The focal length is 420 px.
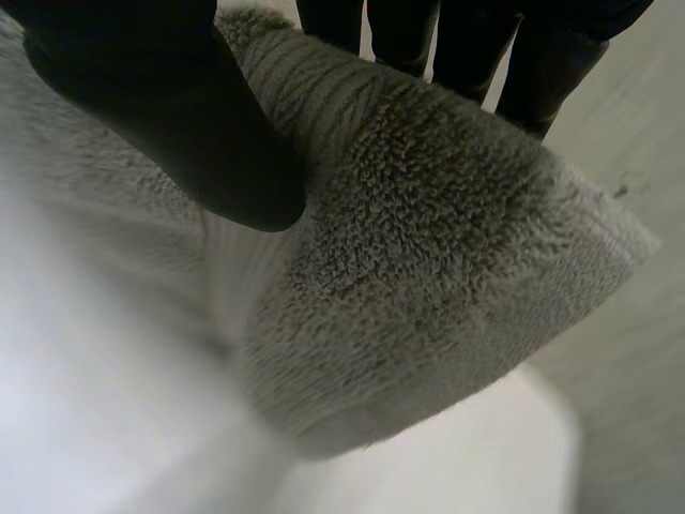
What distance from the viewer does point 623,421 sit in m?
0.628

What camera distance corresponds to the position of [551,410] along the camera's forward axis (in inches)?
25.73

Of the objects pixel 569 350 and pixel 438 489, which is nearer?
pixel 438 489

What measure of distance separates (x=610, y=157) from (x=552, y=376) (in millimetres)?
343

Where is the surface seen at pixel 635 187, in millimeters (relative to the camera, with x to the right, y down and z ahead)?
(394, -87, 554)

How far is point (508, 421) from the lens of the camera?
0.574 m

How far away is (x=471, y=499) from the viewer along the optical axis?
1.500 feet

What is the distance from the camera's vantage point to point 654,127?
1.739ft

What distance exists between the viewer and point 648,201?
1.807 ft

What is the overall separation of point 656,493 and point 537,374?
0.231 metres

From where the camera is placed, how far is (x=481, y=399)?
1.881 feet

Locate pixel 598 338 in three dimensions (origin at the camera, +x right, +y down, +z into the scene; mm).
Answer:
(386, 127, 620)

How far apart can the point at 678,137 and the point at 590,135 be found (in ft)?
0.313

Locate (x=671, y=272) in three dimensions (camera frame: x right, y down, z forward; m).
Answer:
(0.443, 0.025, 0.555)

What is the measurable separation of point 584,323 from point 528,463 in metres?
0.225

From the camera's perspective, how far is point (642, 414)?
2.009 ft

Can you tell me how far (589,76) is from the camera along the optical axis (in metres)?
0.554

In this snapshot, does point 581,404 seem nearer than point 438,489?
No

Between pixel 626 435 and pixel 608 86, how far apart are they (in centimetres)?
50.7

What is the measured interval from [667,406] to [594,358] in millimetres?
107
